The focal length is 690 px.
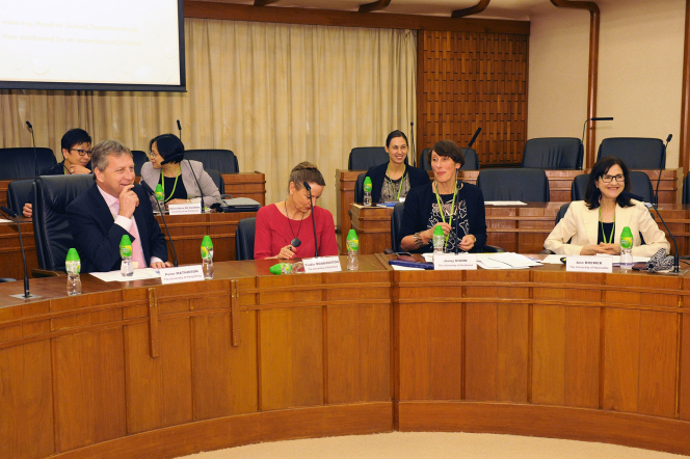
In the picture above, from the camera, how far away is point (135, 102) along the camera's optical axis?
7.77m

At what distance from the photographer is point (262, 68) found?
8258 mm

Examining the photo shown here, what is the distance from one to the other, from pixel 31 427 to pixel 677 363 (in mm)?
2399

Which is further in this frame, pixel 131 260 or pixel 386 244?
pixel 386 244

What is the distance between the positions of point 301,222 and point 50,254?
3.90ft

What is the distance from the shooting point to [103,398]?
2.51 metres

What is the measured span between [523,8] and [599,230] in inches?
232

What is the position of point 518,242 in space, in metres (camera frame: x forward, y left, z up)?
(4.71, -1.18, -0.09)

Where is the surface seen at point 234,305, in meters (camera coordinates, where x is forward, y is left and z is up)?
(2.74, 0.44, -0.30)

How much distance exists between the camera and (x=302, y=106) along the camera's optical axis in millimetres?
8547

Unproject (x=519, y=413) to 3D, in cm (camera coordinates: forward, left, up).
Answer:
(290, -73, -77)

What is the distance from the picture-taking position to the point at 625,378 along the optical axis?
2.79 m

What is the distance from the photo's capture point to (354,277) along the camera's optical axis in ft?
9.52

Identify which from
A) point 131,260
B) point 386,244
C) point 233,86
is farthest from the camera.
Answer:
point 233,86

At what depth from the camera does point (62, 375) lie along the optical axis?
2416 millimetres

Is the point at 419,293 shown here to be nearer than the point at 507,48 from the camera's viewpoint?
Yes

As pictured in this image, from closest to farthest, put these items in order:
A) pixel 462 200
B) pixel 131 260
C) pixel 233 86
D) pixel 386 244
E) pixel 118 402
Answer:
pixel 118 402
pixel 131 260
pixel 462 200
pixel 386 244
pixel 233 86

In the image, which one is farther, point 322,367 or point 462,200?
point 462,200

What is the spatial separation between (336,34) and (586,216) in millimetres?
5648

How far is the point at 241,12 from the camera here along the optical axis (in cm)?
790

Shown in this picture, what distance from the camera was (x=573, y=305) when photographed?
2840 mm

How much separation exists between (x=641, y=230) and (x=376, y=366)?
1.59 meters

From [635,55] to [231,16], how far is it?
180 inches
